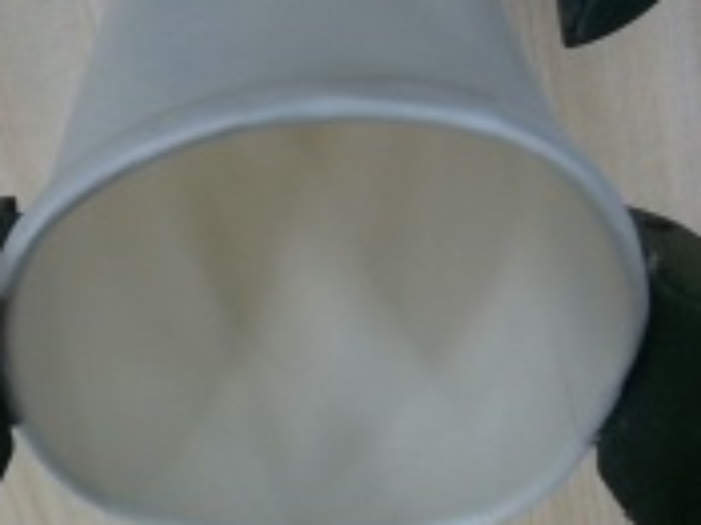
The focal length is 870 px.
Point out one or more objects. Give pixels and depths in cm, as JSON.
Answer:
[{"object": "white paper cup", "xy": [314, 74], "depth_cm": 5.8}]

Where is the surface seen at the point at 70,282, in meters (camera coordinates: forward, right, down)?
(0.078, -0.026, 0.002)

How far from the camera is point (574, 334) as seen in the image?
0.081 metres

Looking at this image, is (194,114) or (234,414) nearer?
(194,114)

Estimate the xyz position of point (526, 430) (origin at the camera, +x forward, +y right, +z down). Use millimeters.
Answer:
(85, 16, 15)

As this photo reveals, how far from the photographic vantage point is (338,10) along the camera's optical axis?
66mm

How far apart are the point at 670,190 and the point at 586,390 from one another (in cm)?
13.1

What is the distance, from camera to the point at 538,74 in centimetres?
19.4

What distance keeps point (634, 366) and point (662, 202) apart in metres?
0.132

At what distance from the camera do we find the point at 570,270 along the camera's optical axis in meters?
0.079

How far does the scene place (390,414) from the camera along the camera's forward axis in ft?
0.296

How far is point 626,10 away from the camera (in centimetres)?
9.8

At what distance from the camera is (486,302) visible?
3.43 inches

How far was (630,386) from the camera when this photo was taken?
0.263ft

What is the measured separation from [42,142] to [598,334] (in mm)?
168

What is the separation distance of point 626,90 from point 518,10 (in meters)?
0.029
